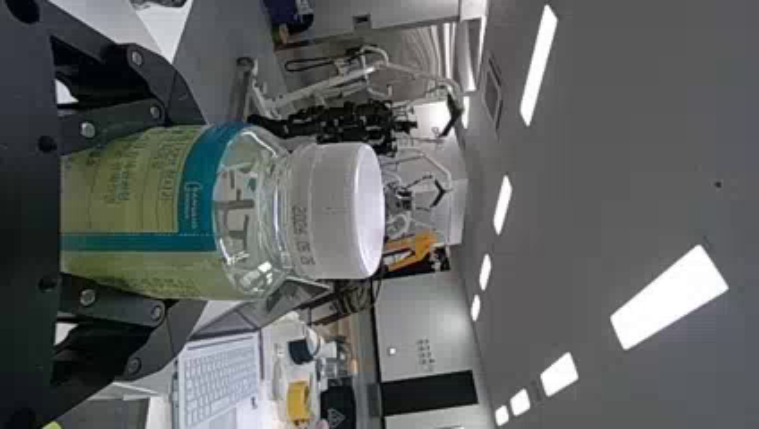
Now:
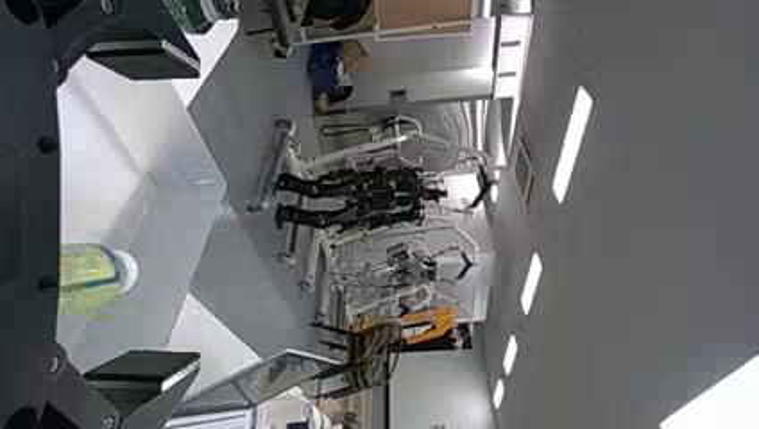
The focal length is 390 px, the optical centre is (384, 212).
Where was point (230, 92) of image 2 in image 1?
[184, 31]
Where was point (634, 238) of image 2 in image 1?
[594, 157]
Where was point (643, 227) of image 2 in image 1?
[602, 146]
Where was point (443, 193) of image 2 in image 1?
[413, 124]
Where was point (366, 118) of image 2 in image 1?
[330, 50]
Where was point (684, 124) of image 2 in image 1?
[642, 42]
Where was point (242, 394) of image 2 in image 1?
[247, 320]
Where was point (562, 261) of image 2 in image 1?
[530, 183]
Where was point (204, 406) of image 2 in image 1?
[217, 331]
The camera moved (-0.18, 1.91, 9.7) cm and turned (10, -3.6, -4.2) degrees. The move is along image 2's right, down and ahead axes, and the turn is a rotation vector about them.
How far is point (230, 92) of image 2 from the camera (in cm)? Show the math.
Match in image 1: (184, 31)
Lens distortion: small
With the camera's turn undone = (184, 31) rotated by (-10, 3.6, 4.2) degrees = (235, 100)
Parallax in y = 100 - 92 = 8 px, too small to triangulate
Depth by eye: about 257.5 cm
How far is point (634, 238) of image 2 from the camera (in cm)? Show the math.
Match in image 1: (594, 157)
Lens distortion: small
With the camera's turn undone = (594, 157) rotated by (-10, 3.6, 4.2) degrees = (626, 242)
Parallax in x = 626 - 634 = -8 px, too small to triangulate
Depth by eye: about 274.9 cm
